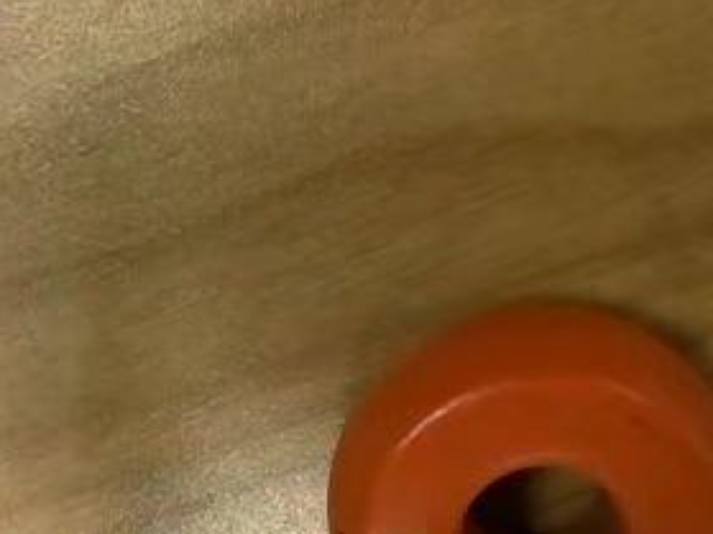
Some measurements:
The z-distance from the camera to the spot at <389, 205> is 11.0 cm.
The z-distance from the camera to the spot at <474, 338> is 9.9 cm.
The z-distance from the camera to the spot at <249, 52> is 10.6 cm.
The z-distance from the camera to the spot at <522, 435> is 9.4 cm.
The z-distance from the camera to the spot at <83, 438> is 11.9 cm.
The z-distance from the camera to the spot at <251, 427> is 11.7 cm.
